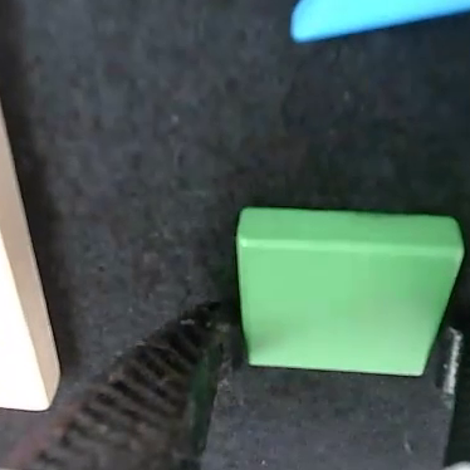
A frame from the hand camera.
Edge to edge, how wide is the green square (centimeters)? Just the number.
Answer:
4.1
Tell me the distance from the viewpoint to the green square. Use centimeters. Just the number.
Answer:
10.9
